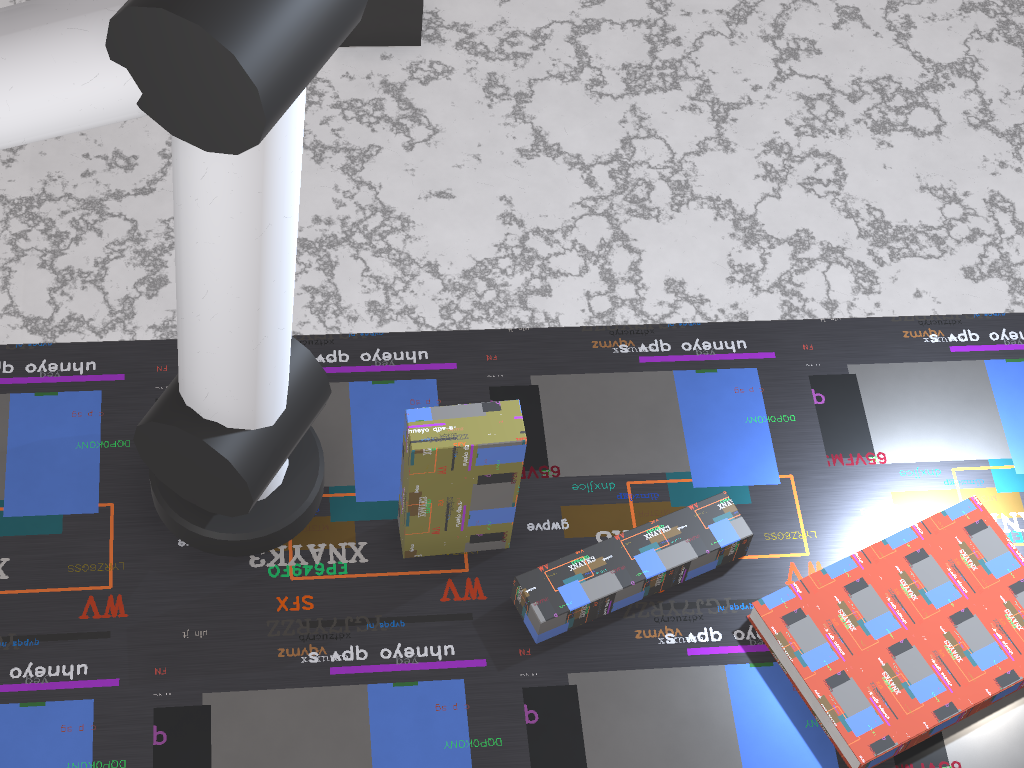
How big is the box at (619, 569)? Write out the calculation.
Physical span: about 20.3 cm
Opposite edges: (519, 612), (742, 518)
Span in the image = sqrt((742 - 519)^2 + (612 - 518)^2) = 242 px
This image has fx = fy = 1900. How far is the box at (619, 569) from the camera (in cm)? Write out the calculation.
Distance from the camera = focal length * physical span / span in the image = 1900 * 20.3 / 242 = 159.4 cm
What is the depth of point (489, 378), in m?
1.684
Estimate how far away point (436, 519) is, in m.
1.530
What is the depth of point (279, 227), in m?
1.262
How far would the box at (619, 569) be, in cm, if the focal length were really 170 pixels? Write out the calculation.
Distance from the camera = focal length * physical span / span in the image = 170 * 20.3 / 242 = 14.3 cm
